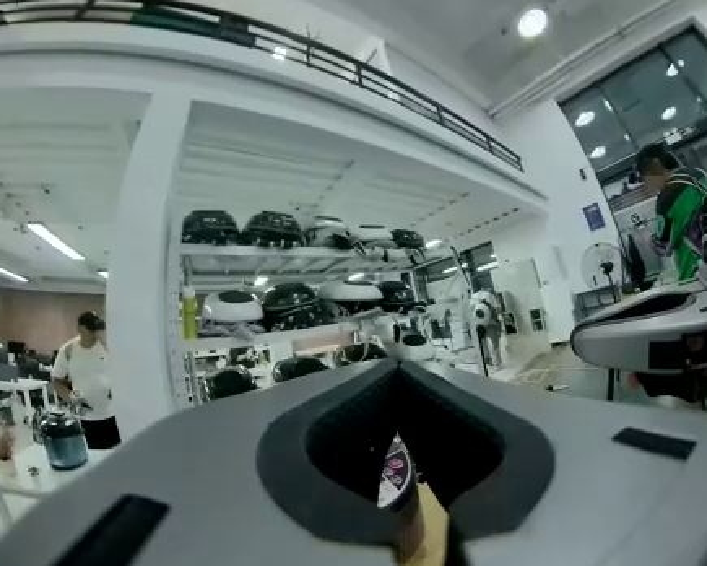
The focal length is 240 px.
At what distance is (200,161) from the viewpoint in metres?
1.846

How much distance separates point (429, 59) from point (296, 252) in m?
4.036

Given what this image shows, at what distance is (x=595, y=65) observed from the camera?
6.563ft

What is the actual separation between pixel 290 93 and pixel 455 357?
215.7 centimetres

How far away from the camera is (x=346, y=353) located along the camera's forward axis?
156.6 centimetres

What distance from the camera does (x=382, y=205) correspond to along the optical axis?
125.26 inches

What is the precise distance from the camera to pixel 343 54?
1.841 meters

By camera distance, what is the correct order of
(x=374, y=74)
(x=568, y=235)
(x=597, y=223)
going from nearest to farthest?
(x=374, y=74) < (x=597, y=223) < (x=568, y=235)

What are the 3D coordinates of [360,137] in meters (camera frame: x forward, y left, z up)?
(1.519, -0.021, 1.004)

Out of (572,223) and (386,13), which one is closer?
(386,13)

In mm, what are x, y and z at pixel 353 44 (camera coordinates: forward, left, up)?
(2852, 151, 3773)

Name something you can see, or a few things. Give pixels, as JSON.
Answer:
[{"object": "cooker", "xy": [394, 474]}]

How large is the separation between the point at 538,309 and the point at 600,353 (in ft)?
15.212

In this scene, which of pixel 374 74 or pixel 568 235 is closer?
pixel 374 74

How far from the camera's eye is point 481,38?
2.752 metres

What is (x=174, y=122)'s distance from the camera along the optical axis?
93.5 cm

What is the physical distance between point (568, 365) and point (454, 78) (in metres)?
4.980

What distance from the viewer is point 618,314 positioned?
0.390 ft
